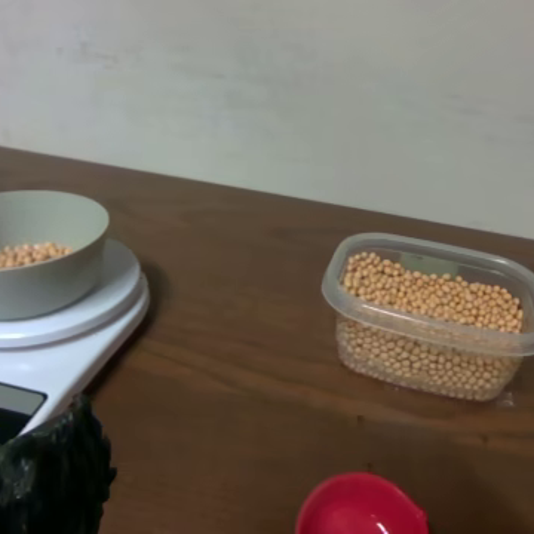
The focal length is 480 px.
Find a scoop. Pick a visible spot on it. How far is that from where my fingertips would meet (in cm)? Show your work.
Where the fingertips would meet: pixel (327, 441), depth: about 9.5 cm
Scoop: pixel (358, 505), depth: about 24.0 cm
Ahead = object depth - fingertip depth = 24.0 - 9.5 = 14.5 cm
Right of the fingertips: about 1.5 cm
Down from the fingertips: about 8.6 cm
Distance = sqrt(ahead^2 + right^2 + down^2) = sqrt(14.5^2 + 1.5^2 + 8.6^2) = 16.9 cm
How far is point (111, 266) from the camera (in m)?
0.37
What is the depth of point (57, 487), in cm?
8.3
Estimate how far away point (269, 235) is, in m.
0.53
